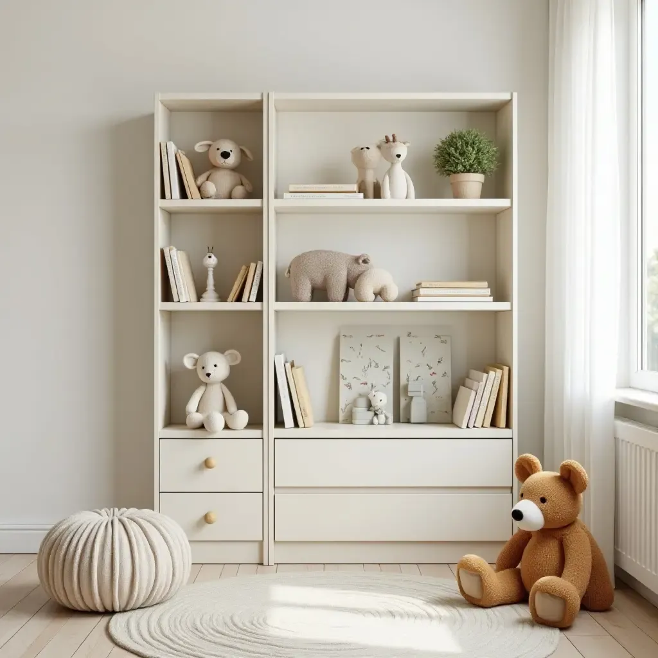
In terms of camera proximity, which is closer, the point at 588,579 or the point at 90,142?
the point at 588,579

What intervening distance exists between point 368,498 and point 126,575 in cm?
101

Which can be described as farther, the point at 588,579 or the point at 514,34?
the point at 514,34

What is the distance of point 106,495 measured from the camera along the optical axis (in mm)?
3246

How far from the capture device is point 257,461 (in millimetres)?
2971

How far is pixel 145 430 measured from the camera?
3.24 meters

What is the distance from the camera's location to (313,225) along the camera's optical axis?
10.6 feet

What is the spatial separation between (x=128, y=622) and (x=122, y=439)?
103 cm

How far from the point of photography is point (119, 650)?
2.17 metres

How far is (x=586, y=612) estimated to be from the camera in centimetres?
247

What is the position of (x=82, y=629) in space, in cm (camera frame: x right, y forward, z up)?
(-76, 233, -92)

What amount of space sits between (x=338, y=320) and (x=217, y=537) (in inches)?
40.2

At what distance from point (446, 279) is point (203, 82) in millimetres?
1338

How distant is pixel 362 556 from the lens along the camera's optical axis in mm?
3006

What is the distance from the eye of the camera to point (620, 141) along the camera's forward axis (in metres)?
2.84

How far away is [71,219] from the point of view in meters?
3.22

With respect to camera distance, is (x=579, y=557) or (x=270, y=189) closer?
(x=579, y=557)

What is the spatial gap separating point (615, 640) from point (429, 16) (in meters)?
2.50

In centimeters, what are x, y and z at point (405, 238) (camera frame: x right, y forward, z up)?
(33, 325, 39)

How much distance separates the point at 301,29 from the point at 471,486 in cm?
203

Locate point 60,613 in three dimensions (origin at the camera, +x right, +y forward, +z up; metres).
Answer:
(-0.88, 2.46, -0.93)
